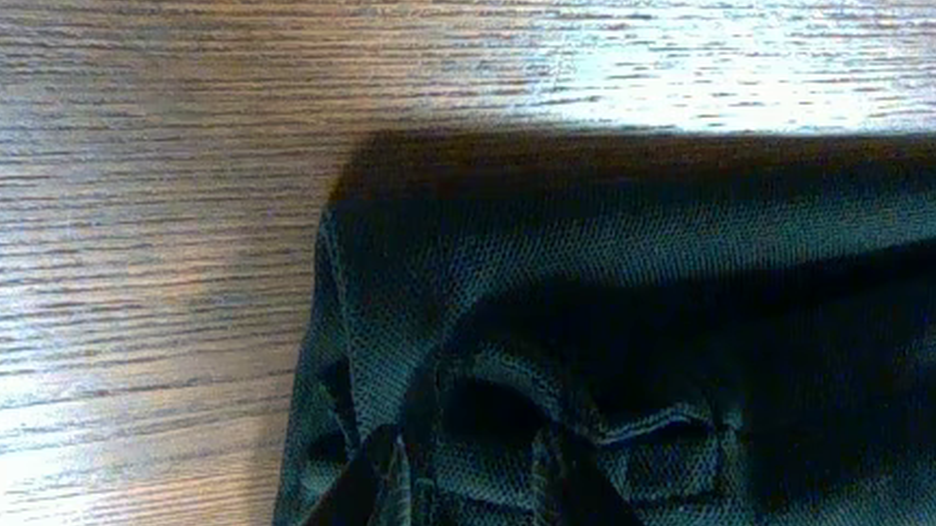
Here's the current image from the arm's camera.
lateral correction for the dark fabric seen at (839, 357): right 6.9 centimeters
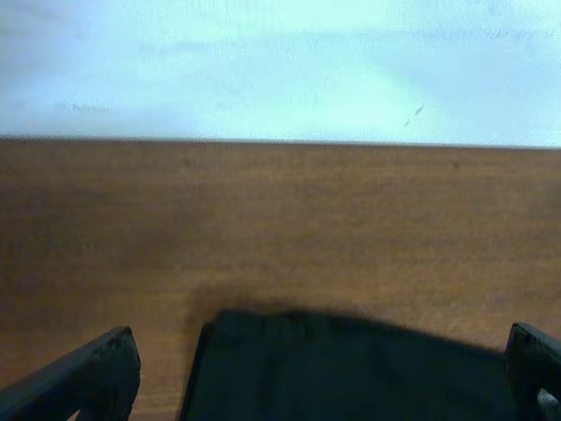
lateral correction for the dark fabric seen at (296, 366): left 1.4 centimeters
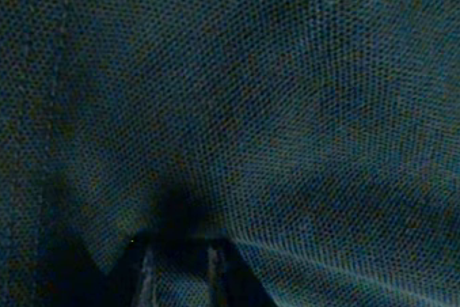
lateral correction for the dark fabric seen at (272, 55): right 1.7 centimeters
